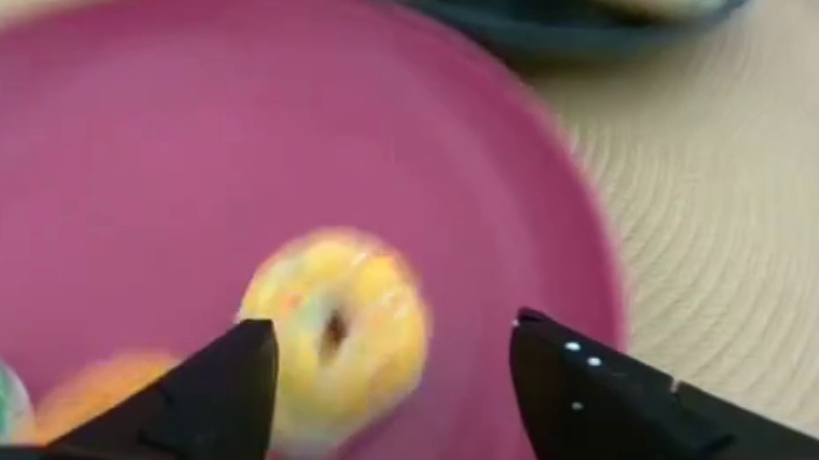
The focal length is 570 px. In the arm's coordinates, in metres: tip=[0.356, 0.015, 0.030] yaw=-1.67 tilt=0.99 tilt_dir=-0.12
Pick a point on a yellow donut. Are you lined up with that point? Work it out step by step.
Yellow donut: pixel (329, 338)
Where the gripper would land if lowered vertically: (391, 355)
Error right in the picture ≈ -0.013 m
Error up in the picture ≈ 0.005 m
Picture right, in the arm's axes = (cos(yaw), sin(yaw)) = (cos(-1.67), sin(-1.67)) = (-0.099, -0.995)
Picture up, in the arm's axes = (-sin(yaw), cos(yaw)) = (0.995, -0.099)
Move = error right · picture right + error up · picture up = -0.013 · (-0.099, -0.995) + 0.005 · (0.995, -0.099) = (0.006, 0.012) m
Target = tip + move = (0.356, 0.015) + (0.006, 0.012) = (0.362, 0.027) m
Length of the move = √(0.006² + 0.012²) = 0.013 m
Lined up (within 0.02 m)? 0.013 < 0.02, so yes
